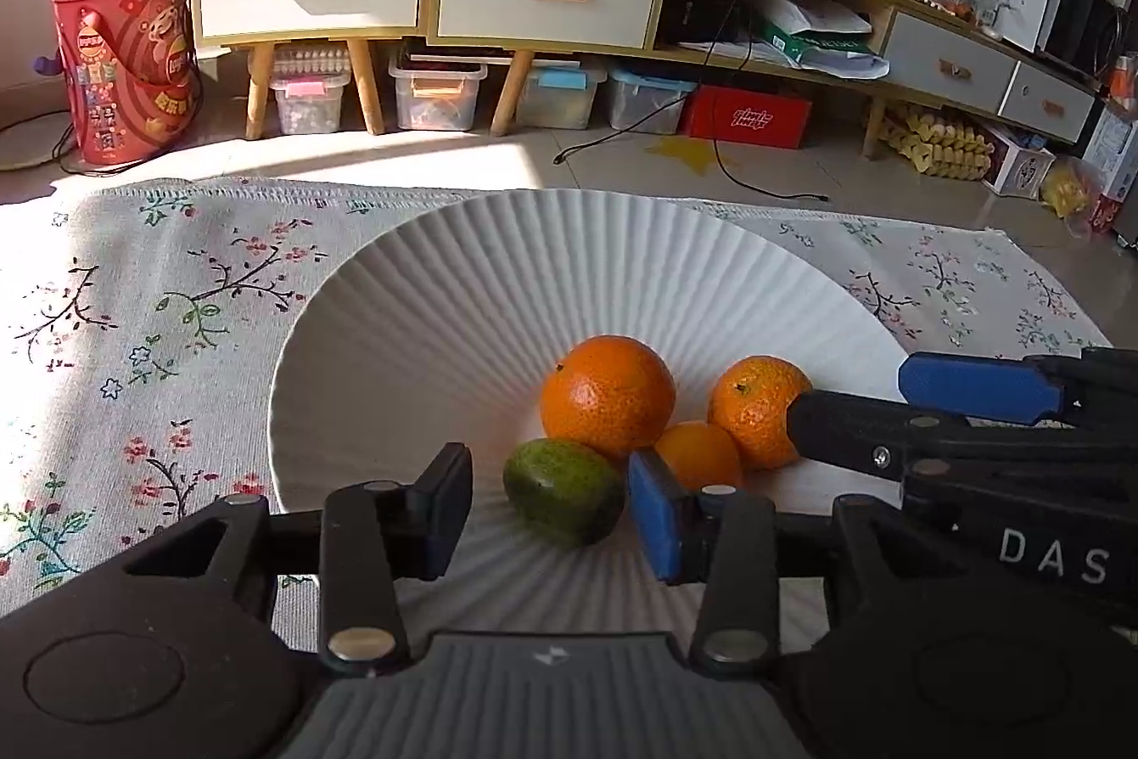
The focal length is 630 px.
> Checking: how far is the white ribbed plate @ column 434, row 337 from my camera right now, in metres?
0.206 m
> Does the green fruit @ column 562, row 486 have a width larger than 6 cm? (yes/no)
No
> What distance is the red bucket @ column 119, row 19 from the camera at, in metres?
0.768 m
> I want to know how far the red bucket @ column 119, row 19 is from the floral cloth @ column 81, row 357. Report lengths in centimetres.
91.6 cm
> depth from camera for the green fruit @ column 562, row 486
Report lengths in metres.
0.163 m
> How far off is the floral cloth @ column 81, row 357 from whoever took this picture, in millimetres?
197 mm
